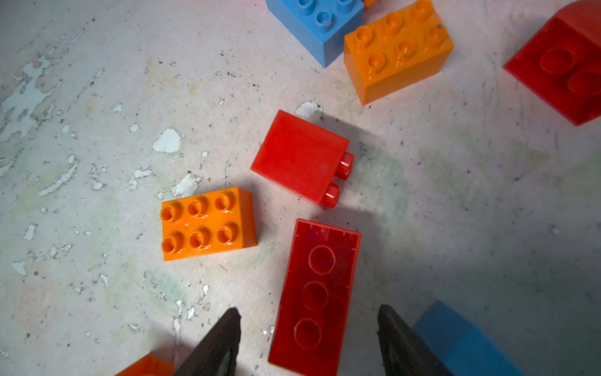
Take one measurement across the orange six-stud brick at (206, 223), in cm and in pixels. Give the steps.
Real span ≈ 3.2 cm
Edges: (202, 194), (212, 253)
Span in pixels = √((212 - 202)² + (253 - 194)²) = 60 px
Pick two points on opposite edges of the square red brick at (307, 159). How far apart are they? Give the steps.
Real span ≈ 4.8 cm
Edges: (264, 139), (347, 179)
Span in pixels = √((347 - 264)² + (179 - 139)²) = 92 px
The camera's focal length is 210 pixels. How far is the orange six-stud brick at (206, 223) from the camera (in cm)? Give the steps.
Depth = focal length · real span / span in pixels = 210 · 3.2 / 60 = 11.2 cm
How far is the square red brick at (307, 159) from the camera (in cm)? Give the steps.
Depth = focal length · real span / span in pixels = 210 · 4.8 / 92 = 11.0 cm
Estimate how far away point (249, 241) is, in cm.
12.1
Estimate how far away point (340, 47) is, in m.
0.13
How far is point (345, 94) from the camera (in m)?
0.14
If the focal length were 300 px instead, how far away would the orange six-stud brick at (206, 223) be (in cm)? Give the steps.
Depth = focal length · real span / span in pixels = 300 · 3.2 / 60 = 16.0 cm
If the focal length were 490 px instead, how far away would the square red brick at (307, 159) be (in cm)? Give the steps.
Depth = focal length · real span / span in pixels = 490 · 4.8 / 92 = 25.6 cm
